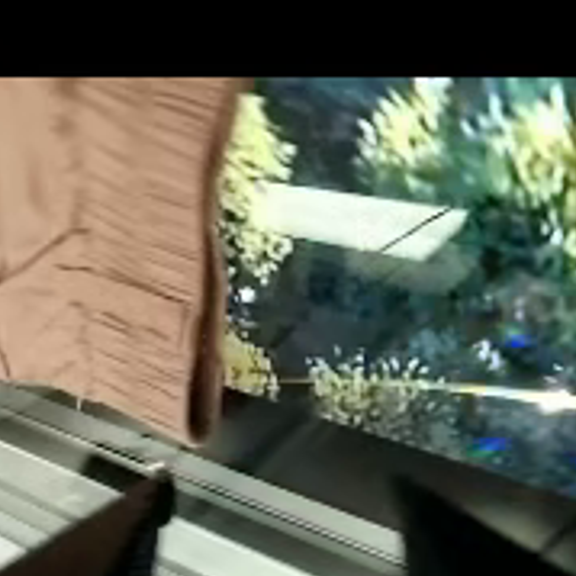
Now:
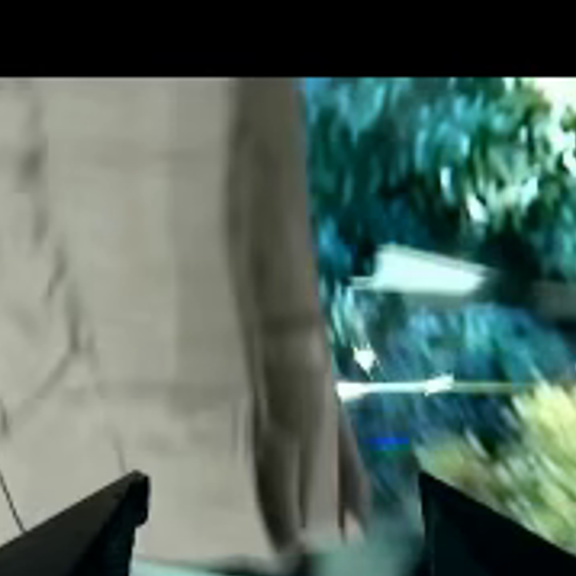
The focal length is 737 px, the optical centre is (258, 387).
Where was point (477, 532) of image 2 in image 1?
on the gripper
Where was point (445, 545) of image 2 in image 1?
on the gripper
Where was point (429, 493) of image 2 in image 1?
on the gripper
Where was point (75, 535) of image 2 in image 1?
on the gripper
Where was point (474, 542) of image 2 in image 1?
on the gripper
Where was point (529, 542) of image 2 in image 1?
on the gripper
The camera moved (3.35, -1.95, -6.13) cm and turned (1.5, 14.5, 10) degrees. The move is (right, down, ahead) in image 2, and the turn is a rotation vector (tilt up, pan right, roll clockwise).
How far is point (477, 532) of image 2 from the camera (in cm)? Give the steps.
Match in image 1: it moves with the camera, so can't triangulate
Depth by eye ≈ 15.9 cm
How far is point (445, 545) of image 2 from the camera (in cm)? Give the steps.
Match in image 1: it moves with the camera, so can't triangulate
Depth by eye ≈ 17.5 cm
